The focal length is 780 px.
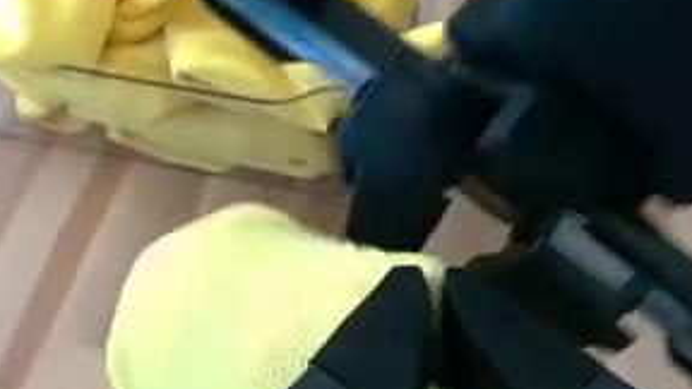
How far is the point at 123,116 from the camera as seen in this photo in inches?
15.79

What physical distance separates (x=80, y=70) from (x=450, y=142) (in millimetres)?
262

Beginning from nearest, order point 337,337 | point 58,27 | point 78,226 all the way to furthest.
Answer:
point 337,337, point 58,27, point 78,226

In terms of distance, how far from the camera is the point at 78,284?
38.9 cm

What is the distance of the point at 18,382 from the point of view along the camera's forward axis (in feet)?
1.19

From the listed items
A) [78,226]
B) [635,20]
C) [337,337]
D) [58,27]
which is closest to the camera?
[337,337]

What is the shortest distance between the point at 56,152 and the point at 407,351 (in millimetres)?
388

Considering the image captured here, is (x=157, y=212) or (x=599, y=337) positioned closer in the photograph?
(x=599, y=337)

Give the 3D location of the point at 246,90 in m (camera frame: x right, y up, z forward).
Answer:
(-0.045, 0.048, 0.356)

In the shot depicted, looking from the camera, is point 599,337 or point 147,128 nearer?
point 599,337

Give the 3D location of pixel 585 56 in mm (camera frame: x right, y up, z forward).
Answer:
(45, 26, 144)

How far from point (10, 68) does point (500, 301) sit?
0.32 meters

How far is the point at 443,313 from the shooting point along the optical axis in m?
0.09

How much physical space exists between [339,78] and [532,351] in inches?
4.33

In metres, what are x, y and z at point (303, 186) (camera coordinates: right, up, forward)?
(-0.023, 0.005, 0.425)

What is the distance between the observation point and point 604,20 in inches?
5.63

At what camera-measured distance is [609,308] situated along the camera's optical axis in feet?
0.49

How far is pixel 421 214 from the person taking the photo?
0.516ft

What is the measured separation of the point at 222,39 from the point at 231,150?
0.229 ft

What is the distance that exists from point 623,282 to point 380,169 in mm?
53

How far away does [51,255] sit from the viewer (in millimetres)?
396

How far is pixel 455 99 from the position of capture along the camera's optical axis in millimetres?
159

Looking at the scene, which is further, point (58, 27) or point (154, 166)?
point (154, 166)
